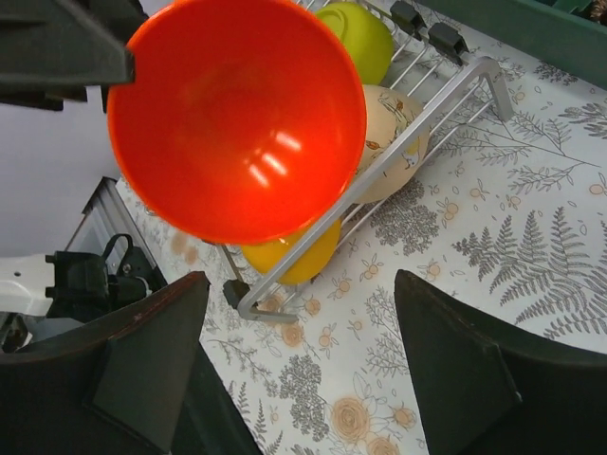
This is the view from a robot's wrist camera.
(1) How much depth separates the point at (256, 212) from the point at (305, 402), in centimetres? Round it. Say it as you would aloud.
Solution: nineteen centimetres
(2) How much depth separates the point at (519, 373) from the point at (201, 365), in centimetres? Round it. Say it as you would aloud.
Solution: forty-two centimetres
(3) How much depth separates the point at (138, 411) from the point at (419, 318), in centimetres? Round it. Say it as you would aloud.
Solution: three centimetres
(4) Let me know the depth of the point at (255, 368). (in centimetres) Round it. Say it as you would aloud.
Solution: forty-three centimetres
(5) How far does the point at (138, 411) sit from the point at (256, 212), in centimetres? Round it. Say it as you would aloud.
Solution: twelve centimetres
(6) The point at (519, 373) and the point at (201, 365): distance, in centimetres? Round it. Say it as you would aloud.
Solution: forty-eight centimetres
